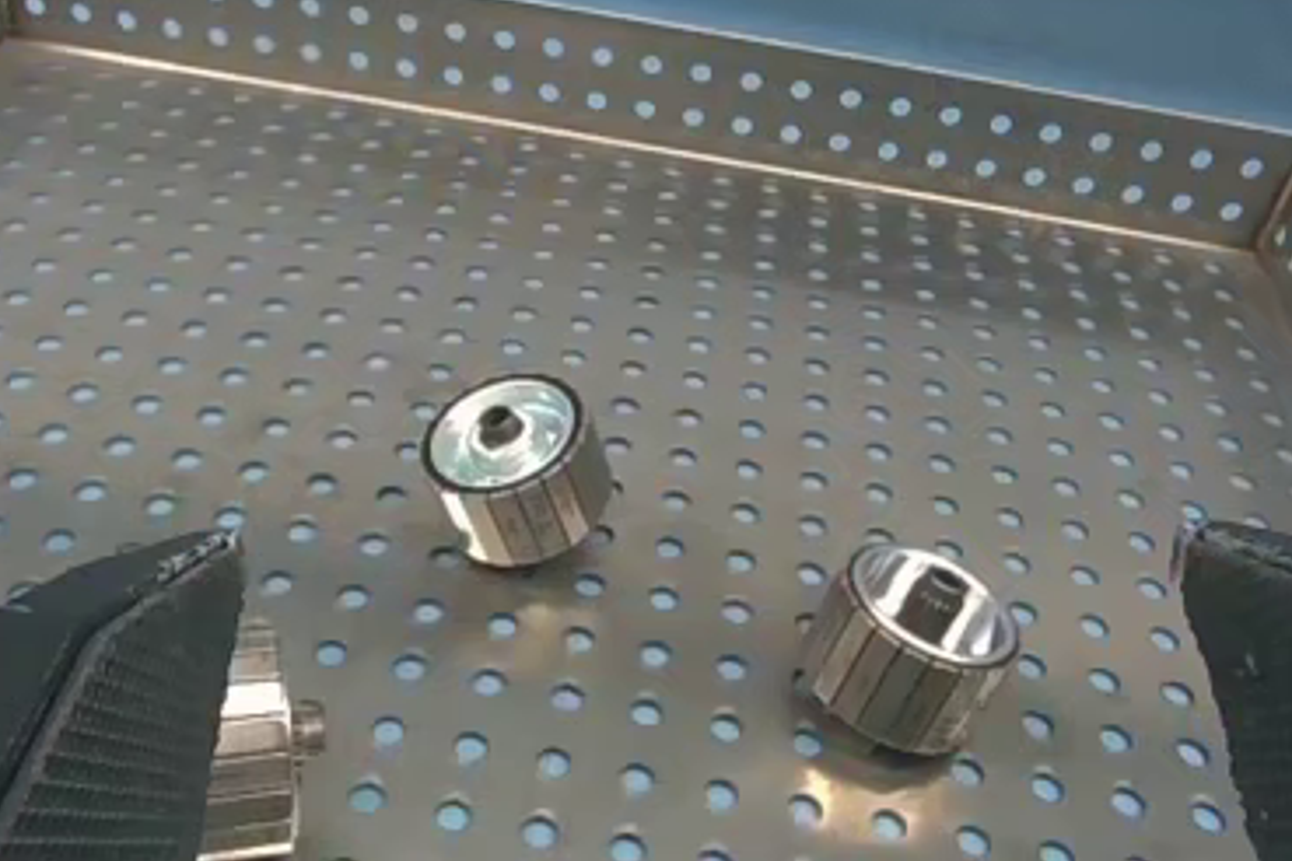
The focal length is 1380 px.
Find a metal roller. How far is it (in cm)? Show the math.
Location: (908, 645)
Endpoints: (853, 725), (958, 567)
Span in pixels = √((958 - 853)² + (725 - 567)²) = 190 px
True span ≈ 3.6 cm
Distance from the camera = focal length × true span / span in pixels = 1380 × 3.6 / 190 = 26.1 cm
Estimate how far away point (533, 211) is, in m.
0.400
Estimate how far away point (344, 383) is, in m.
0.330
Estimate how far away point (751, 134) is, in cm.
43.0
